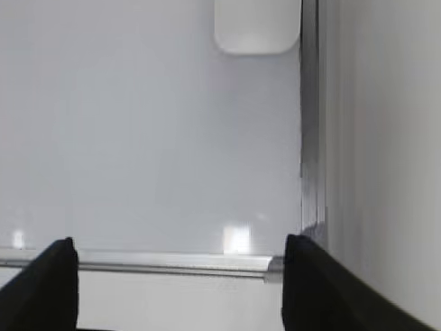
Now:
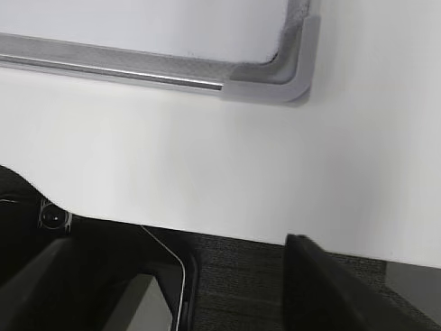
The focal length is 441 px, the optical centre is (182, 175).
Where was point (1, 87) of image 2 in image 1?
[116, 281]
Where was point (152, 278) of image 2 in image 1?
hidden
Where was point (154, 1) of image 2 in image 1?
[209, 218]
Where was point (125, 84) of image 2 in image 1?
[197, 272]
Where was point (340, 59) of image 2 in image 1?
[345, 243]
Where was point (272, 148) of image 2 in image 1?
hidden
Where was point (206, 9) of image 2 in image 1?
[245, 220]
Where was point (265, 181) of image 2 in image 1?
out of view
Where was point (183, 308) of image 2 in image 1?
out of view
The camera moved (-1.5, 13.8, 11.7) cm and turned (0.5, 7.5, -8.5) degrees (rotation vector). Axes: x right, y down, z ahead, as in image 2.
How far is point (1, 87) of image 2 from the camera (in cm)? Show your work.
Match in image 1: (116, 281)
Lens distortion: small
With the camera's turn undone = (116, 281) rotated by (-0.5, -7.5, 8.5) degrees = (39, 273)
Shift in y = 273 - 87 = 186 px
Pixels from centre = 273 - 175 = 98 px
Depth = (focal length * move down - pixels from centre * move ahead) / shift = (441 * 13.8 - 98 * 11.7) / 186 = (6085.8 - 1146.6) / 186 = 4939.2 / 186 = 26.6 cm
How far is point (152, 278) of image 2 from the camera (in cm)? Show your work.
Match in image 1: hidden, so can't triangulate
Depth by eye ~ 96.7 cm
